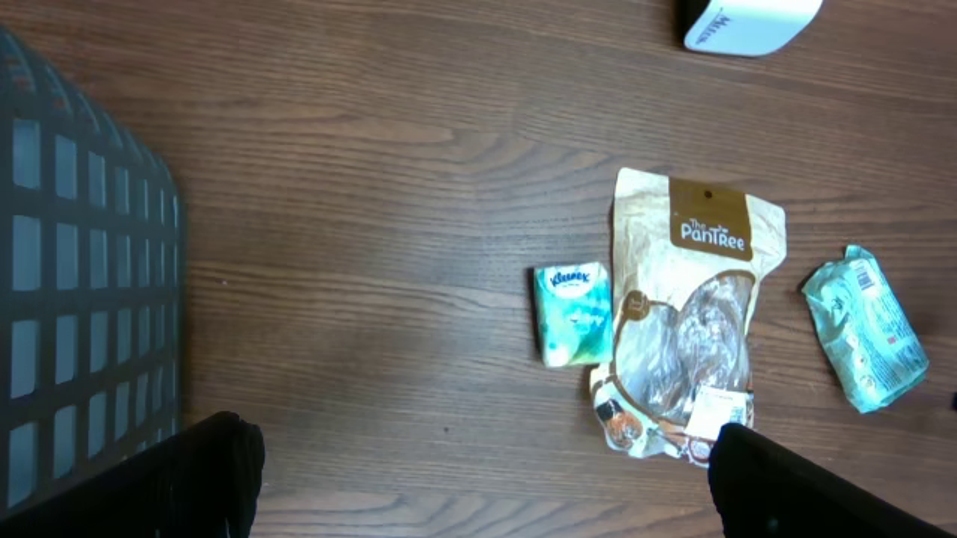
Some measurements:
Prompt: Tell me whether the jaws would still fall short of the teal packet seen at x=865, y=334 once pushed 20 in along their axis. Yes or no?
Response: no

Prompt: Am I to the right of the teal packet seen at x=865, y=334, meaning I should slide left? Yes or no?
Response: no

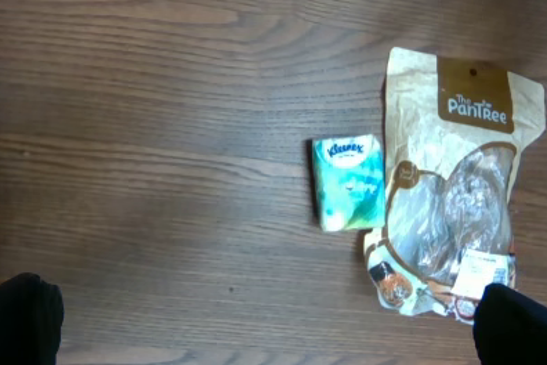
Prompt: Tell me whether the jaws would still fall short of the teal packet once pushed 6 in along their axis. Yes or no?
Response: yes

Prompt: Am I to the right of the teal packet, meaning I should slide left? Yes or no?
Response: no

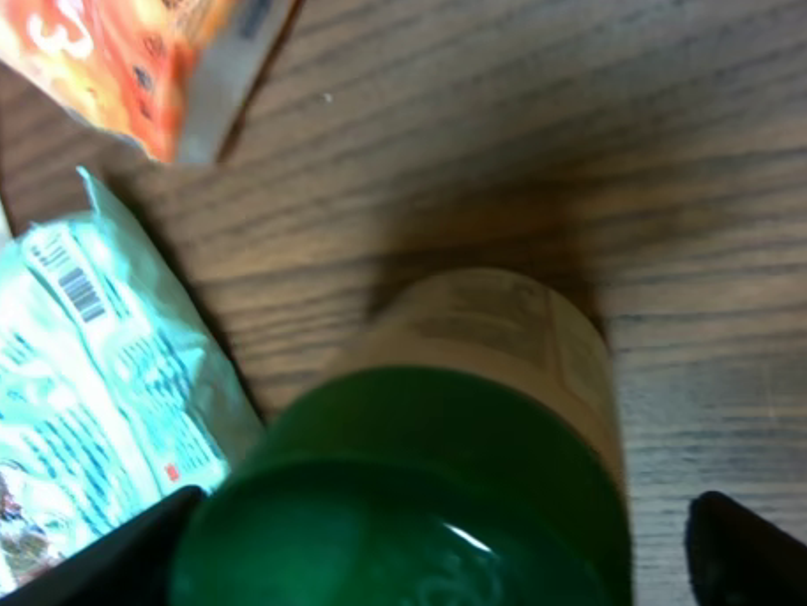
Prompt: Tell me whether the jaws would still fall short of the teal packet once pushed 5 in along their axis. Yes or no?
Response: no

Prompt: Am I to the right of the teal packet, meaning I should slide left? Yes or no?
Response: yes

